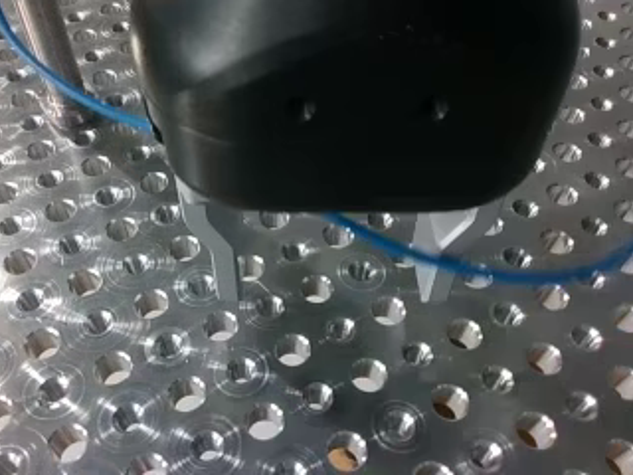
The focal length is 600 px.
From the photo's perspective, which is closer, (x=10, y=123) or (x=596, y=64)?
(x=10, y=123)

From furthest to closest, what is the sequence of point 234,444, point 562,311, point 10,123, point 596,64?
point 596,64 > point 10,123 > point 562,311 > point 234,444

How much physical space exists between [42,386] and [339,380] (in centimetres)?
7.3

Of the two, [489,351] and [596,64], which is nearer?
[489,351]

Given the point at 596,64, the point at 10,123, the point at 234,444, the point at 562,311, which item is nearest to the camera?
the point at 234,444

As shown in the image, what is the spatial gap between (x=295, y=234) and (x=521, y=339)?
0.068 m

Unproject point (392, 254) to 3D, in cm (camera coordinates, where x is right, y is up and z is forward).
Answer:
(2.2, -0.5, 17.3)

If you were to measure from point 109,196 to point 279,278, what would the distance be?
60 mm

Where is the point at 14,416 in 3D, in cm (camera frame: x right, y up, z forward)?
(-7.1, -4.2, 13.8)

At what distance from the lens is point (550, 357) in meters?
0.156

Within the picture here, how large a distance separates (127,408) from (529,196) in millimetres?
133

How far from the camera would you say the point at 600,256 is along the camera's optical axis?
0.178 meters

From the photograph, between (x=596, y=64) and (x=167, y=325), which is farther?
(x=596, y=64)

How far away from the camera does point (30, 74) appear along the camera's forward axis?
21.6 cm

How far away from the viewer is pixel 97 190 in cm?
18.4

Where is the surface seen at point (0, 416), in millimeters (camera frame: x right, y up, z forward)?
(-74, -42, 138)

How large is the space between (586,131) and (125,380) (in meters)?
0.169

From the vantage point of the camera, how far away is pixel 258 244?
17.3 centimetres

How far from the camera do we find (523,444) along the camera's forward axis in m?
0.141

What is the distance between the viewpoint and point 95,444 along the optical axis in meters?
0.135

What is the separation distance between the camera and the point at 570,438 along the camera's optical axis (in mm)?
143

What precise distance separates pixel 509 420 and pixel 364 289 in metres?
0.048

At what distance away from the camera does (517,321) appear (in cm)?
16.2
